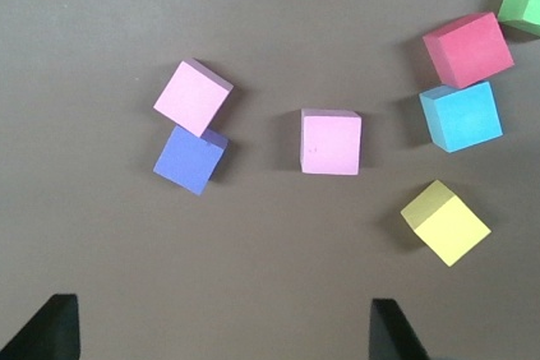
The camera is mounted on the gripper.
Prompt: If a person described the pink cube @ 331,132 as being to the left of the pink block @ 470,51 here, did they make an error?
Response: no

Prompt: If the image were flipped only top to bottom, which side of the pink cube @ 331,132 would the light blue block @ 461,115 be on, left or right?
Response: right

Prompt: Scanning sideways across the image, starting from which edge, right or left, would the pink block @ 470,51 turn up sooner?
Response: right

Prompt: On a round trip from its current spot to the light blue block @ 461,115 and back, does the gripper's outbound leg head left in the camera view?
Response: no

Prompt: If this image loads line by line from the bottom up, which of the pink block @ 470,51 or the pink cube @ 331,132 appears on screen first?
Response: the pink cube

